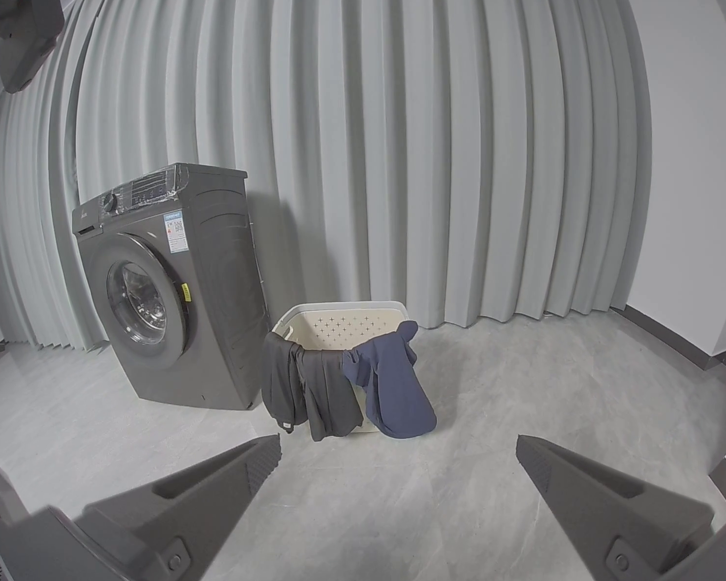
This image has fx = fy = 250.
### need distance the point at (x=594, y=186) to the point at (x=328, y=265)
[millimeters]
Looks like 1529 mm.

### Need depth of the point at (x=375, y=106) from the camera. [millimeters]
Around 979 mm.

### does the point at (x=328, y=265) exceed 600 mm in distance from the camera
Yes or no?
yes

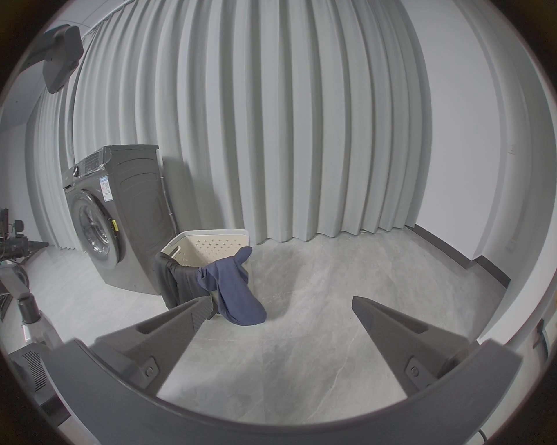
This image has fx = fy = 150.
### need distance the point at (x=387, y=139) to the point at (x=382, y=118)
[millimeters]
Looks like 172 mm.

### Need depth of the point at (x=197, y=255) from the camera. [millimeters]
Around 758 mm.

### does the point at (x=291, y=244) exceed 2000 mm in distance from the camera
Yes or no?
no

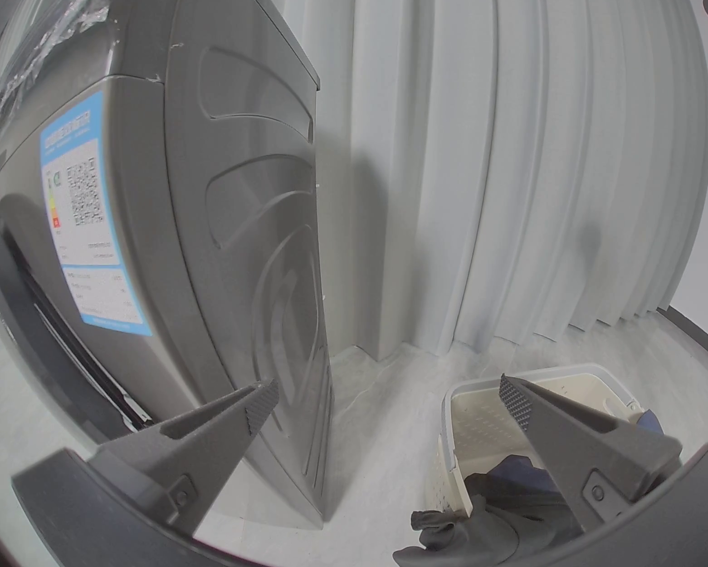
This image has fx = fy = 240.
### need distance the point at (x=545, y=140) to the point at (x=580, y=375)
[millimeters]
Looks like 691 mm.

### Need depth of the point at (x=284, y=224) from the camera. [millimeters]
Around 264 mm.

### does the point at (x=545, y=140) exceed 300 mm in distance from the camera
Yes or no?
yes

